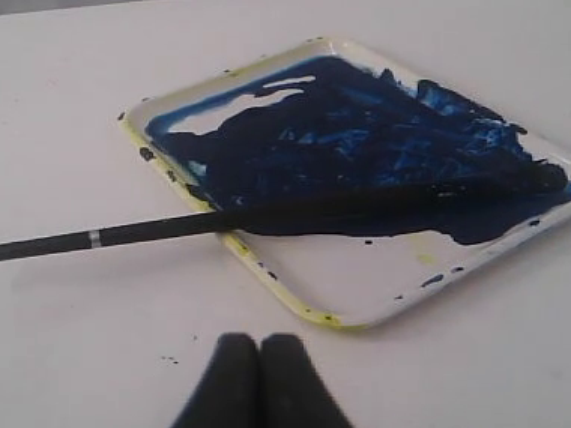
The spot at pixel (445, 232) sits 39 centimetres from the camera.
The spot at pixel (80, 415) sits 31 centimetres from the camera.
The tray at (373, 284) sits 36 centimetres from the camera.
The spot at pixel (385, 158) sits 44 centimetres from the camera.
